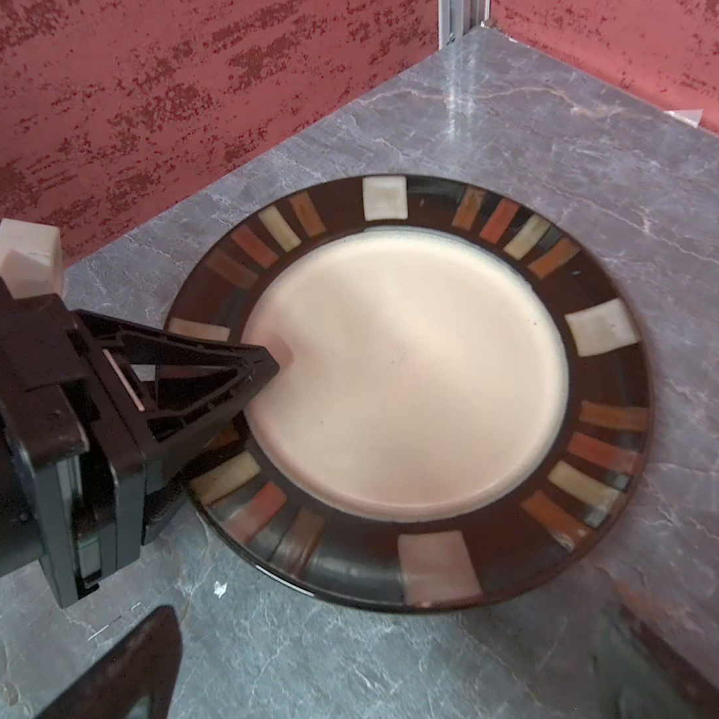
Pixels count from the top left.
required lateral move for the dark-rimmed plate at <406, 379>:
right
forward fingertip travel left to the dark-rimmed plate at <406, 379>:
5.5 in
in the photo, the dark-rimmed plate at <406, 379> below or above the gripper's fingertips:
above
